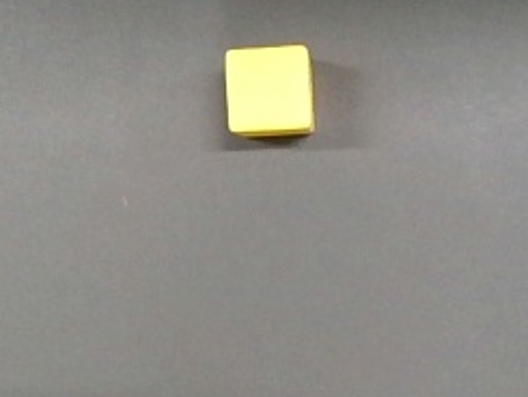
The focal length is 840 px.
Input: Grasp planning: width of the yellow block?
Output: 5.1 cm or so.
